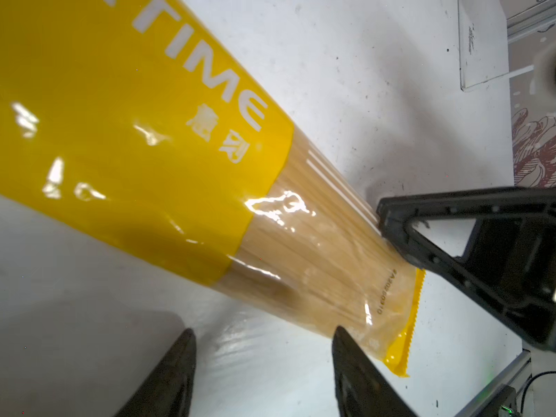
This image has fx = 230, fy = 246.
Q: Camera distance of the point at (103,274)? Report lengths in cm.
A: The point at (103,274) sits about 7.9 cm away.
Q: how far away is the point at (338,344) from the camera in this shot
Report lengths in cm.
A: Roughly 9.0 cm from the viewpoint.
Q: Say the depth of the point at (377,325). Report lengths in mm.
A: Depth: 156 mm.
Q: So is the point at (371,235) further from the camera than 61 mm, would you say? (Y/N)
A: Y
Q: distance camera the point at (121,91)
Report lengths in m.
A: 0.063 m or so.
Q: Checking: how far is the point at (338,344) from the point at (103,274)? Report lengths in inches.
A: About 3.5 in.
